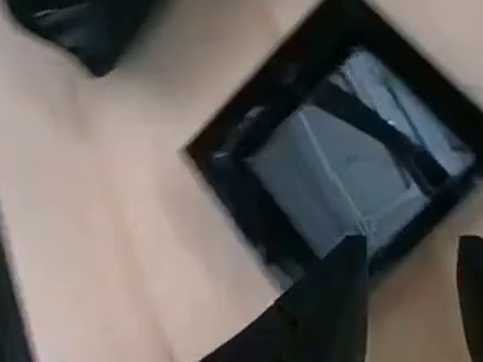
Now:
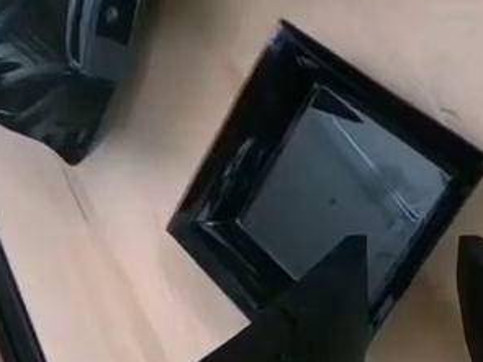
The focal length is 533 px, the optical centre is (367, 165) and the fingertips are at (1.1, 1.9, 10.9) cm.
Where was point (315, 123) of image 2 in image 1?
[346, 82]
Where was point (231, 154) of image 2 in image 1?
[257, 98]
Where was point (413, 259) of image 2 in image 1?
[420, 227]
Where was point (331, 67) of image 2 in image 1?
[377, 31]
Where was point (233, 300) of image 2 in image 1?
[232, 232]
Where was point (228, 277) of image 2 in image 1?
[234, 208]
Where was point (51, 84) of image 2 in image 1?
out of view
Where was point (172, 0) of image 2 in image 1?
out of view
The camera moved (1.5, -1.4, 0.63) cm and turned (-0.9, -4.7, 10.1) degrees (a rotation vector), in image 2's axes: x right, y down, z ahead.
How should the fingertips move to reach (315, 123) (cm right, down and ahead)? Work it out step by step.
In image 1: (346, 82)
Lens distortion: small
With the camera's turn undone = (346, 82) rotated by (0.9, 4.7, -10.1) degrees = (375, 75)
Shift in x = 375 - 315 = 60 px
Pixels from centre = 375 - 367 = 8 px
Depth = (focal length * move right - pixels from centre * move ahead) / shift = (533 * 1.5 - 8 * 0.63) / 60 = (799.5 - 5.04) / 60 = 794.46 / 60 = 13.2 cm
Right of the camera = (x - centre x) * depth / focal length = (315 - 367) * 13.2 / 533 = -1.3 cm
Down from the camera = (y - centre y) * depth / focal length = (123 - 165) * 13.2 / 533 = -1.0 cm
Offset = (right, down, depth) - fingertips = (-1.3, -1.0, 13.2) - (1.1, 1.9, 10.9) = (-2.4, -2.9, 2.3) cm
Between the fingers? no
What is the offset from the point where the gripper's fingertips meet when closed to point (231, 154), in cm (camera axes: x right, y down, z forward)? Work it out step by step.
In image 1: (257, 98)
Lens distortion: small
With the camera's turn undone = (257, 98) rotated by (0.9, 4.7, -10.1) degrees = (291, 107)
Shift in x = 291 - 231 = 60 px
Pixels from centre = 291 - 367 = -76 px
Depth = (focal length * move right - pixels from centre * move ahead) / shift = (533 * 1.5 - (-76) * 0.63) / 60 = (799.5 - (-47.88)) / 60 = 847.38 / 60 = 14.1 cm
Right of the camera = (x - centre x) * depth / focal length = (231 - 367) * 14.1 / 533 = -3.6 cm
Down from the camera = (y - centre y) * depth / focal length = (154 - 165) * 14.1 / 533 = -0.3 cm
Offset = (right, down, depth) - fingertips = (-3.6, -0.3, 14.1) - (1.1, 1.9, 10.9) = (-4.7, -2.2, 3.2) cm
Between the fingers? no
